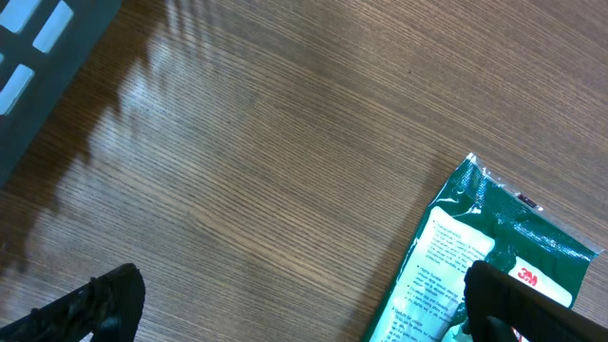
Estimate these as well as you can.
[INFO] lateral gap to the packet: Right 13.2 centimeters
